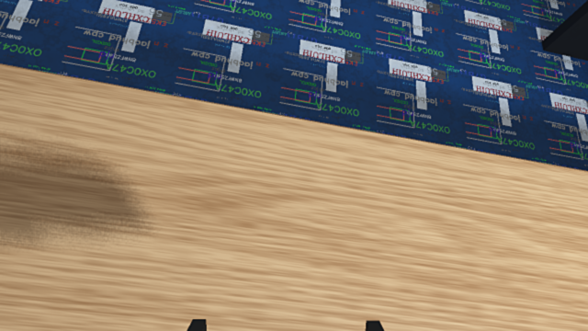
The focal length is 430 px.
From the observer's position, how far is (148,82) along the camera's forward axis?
1.111m

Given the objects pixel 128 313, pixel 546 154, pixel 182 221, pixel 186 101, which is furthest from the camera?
pixel 546 154

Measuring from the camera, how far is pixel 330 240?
271 mm

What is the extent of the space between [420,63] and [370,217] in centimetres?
116.5

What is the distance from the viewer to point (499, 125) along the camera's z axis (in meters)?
1.306

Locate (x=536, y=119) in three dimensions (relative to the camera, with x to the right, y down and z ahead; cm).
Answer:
(76.6, -14.7, 134.9)

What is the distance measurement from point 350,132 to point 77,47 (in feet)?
3.418

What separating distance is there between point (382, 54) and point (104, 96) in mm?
1156

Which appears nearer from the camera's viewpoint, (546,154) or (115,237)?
(115,237)

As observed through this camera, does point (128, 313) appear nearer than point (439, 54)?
Yes

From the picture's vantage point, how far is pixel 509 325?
10.78 inches

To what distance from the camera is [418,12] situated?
1431mm

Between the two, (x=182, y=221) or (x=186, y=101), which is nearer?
(x=182, y=221)

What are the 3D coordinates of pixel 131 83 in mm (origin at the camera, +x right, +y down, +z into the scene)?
(-418, -212, 1100)

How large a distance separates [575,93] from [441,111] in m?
0.535

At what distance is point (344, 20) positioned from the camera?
1344 millimetres

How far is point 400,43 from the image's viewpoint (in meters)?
1.356

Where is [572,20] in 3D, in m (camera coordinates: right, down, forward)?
(0.895, -0.465, 1.369)

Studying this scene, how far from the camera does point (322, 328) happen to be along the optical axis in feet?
0.816

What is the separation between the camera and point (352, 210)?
0.929ft

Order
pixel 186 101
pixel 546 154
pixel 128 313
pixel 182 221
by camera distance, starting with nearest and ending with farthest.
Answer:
pixel 128 313, pixel 182 221, pixel 186 101, pixel 546 154

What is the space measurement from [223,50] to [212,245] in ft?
3.376

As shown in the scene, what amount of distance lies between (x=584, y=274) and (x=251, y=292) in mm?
236
